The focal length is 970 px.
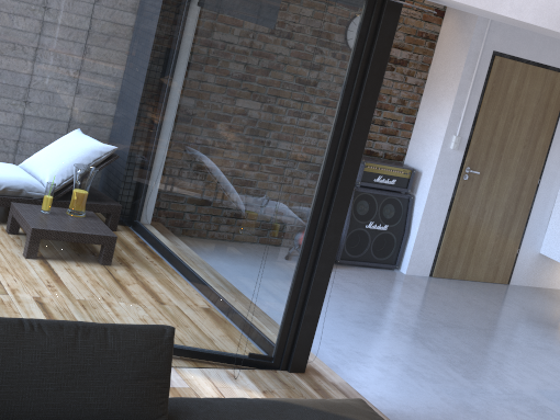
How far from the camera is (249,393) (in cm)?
476

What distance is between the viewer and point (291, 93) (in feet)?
15.9

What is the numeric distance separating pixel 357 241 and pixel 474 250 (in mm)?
1261

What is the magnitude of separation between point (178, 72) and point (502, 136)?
4798 millimetres

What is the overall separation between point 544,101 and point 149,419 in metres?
6.53

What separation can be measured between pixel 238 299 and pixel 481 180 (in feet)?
14.3

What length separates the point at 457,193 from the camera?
874 cm

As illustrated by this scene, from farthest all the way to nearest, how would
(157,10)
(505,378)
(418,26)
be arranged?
(418,26) → (505,378) → (157,10)

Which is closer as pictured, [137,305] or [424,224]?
[137,305]

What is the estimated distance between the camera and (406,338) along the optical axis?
6912 mm

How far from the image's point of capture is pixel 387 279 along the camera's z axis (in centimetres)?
844

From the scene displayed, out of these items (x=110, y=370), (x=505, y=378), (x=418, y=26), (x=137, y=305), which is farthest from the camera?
(x=418, y=26)

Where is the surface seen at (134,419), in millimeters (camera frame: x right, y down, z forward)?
(-478, 692, 3256)

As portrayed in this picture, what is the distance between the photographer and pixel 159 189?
4830mm

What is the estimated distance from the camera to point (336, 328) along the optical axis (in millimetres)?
6744

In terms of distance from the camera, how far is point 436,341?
7.01 metres

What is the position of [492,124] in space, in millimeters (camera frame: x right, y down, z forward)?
(1919, -773, 8695)

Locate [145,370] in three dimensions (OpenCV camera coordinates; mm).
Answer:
(-446, 533, 3277)

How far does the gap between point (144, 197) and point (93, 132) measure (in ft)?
1.33

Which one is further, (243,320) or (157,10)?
(243,320)

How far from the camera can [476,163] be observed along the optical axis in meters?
8.74

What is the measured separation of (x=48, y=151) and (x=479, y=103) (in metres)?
4.88
